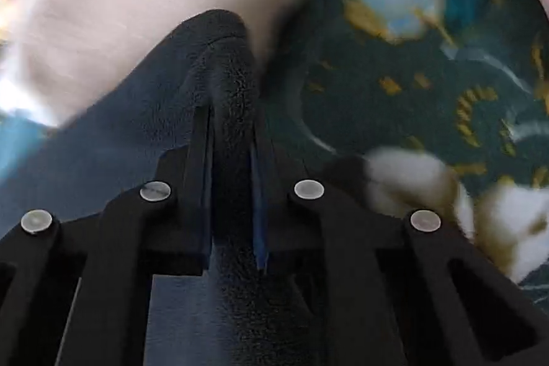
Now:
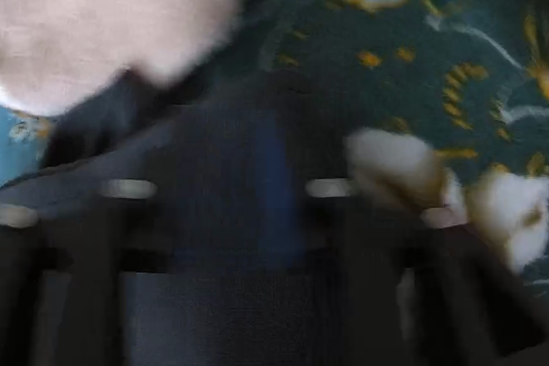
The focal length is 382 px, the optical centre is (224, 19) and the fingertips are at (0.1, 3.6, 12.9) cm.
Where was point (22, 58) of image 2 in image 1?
[66, 81]
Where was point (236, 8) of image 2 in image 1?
[270, 41]
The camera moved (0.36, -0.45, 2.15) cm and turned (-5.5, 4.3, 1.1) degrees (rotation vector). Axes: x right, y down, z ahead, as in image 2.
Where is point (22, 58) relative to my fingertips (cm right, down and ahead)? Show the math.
Same point in image 1: (66, 81)
Lens distortion: too large to triangulate
Estimated depth ~ 25.1 cm
Right of the camera ~ -14.9 cm
Down from the camera ~ 2.8 cm
Offset = (right, down, depth) - fingertips = (-14.9, 2.8, 25.1) - (0.1, 3.6, 12.9) = (-15.0, -0.8, 12.2) cm
Between the fingers? no
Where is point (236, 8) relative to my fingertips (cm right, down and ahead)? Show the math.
Same point in image 1: (270, 41)
Lens distortion: small
With the camera's turn undone = (270, 41) rotated by (5.5, -4.3, -1.1) degrees = (241, 4)
Shift in x = 241 - 236 = 5 px, too small to triangulate
Estimated depth ~ 24.6 cm
Right of the camera = (x - centre x) * depth / focal length = (236 - 224) * 24.6 / 382 = 0.8 cm
Down from the camera = (y - centre y) * depth / focal length = (8 - 19) * 24.6 / 382 = -0.7 cm
Offset = (right, down, depth) - fingertips = (0.8, -0.7, 24.6) - (0.1, 3.6, 12.9) = (0.7, -4.3, 11.7) cm
Between the fingers? no
